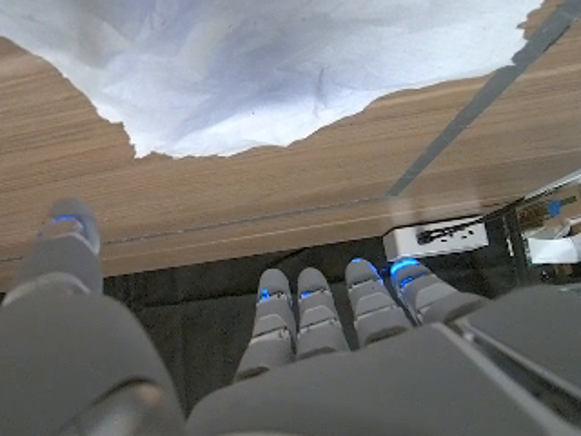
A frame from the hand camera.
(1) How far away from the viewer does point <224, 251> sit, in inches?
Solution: 27.2 in.
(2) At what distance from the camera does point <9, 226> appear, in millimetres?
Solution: It's roughly 362 mm from the lens.
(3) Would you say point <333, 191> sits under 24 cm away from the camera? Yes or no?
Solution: No
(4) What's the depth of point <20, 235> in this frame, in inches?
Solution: It's 15.6 in away.
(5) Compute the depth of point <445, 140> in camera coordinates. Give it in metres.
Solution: Roughly 0.374 m.
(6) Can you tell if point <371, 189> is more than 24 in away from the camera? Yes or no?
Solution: No
